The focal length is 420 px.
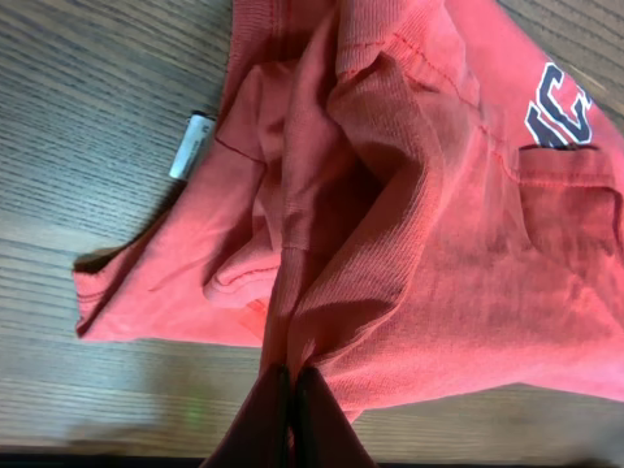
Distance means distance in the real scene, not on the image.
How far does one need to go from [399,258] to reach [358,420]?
11.63 inches

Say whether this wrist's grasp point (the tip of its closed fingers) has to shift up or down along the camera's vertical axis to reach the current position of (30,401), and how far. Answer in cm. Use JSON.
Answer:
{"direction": "down", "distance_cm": 7.1}

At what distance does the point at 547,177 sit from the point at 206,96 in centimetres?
18.9

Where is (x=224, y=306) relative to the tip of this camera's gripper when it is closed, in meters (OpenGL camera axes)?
(-0.042, -0.004, -0.128)

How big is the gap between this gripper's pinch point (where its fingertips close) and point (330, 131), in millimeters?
82

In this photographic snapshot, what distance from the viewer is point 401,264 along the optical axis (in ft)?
0.38

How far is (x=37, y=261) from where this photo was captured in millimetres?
197

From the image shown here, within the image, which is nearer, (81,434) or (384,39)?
(384,39)

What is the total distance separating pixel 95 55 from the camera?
0.15 m

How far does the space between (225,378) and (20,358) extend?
0.407 ft

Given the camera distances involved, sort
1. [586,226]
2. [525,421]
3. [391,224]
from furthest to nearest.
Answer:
1. [525,421]
2. [586,226]
3. [391,224]

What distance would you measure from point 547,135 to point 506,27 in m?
0.07

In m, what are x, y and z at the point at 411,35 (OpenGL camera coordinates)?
(0.037, 0.074, -0.158)

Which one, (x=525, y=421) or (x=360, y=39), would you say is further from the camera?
(x=525, y=421)

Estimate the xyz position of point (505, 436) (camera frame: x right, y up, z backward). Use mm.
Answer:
(209, -219, -463)

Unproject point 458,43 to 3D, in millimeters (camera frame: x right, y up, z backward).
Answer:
(60, 78, -175)

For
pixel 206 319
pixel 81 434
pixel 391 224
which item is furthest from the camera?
pixel 81 434

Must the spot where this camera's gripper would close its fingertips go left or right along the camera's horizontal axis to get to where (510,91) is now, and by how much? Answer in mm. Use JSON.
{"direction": "right", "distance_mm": 99}

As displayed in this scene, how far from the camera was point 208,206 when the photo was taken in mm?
188

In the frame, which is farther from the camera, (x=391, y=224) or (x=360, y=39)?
(x=360, y=39)

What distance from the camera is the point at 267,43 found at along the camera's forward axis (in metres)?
0.16

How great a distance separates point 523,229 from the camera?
0.800ft

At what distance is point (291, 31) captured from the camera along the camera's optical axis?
162 millimetres

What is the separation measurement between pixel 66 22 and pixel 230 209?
0.306 ft

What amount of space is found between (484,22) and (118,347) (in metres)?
0.25

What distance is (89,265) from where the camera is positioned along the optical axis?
0.21 meters

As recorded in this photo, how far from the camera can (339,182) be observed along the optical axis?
13.6cm
